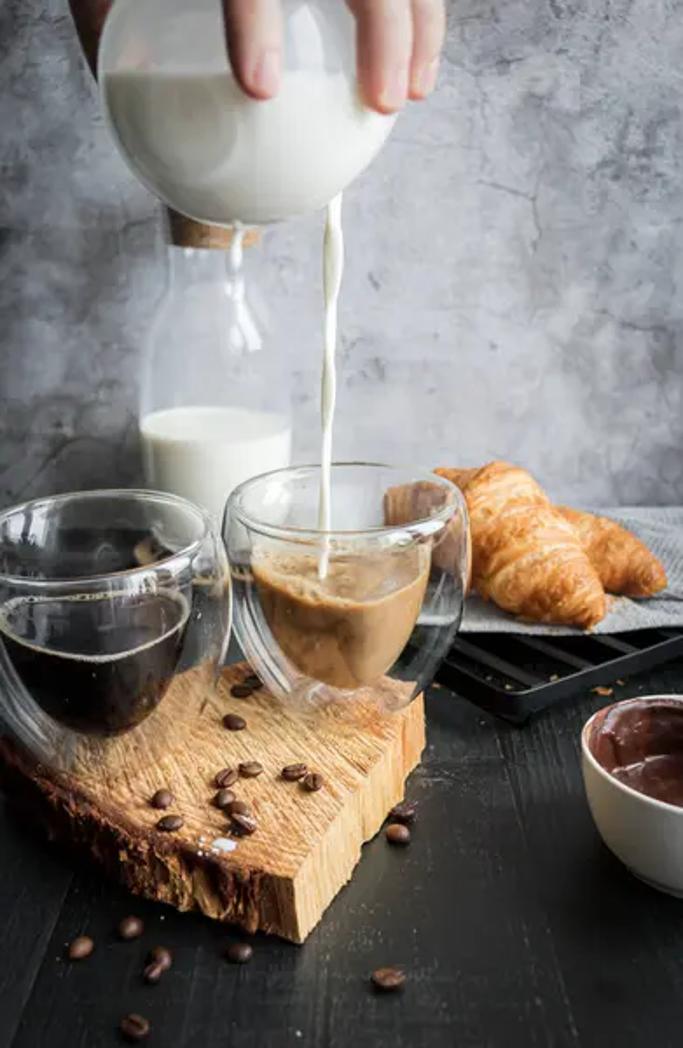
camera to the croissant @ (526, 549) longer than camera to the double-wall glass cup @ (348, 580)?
Yes
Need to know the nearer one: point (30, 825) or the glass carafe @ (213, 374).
point (30, 825)
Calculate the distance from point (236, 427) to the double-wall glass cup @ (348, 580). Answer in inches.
8.8
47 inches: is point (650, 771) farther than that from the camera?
No
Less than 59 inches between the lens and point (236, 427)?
Yes
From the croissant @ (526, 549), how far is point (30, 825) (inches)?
11.8
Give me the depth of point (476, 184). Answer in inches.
37.9
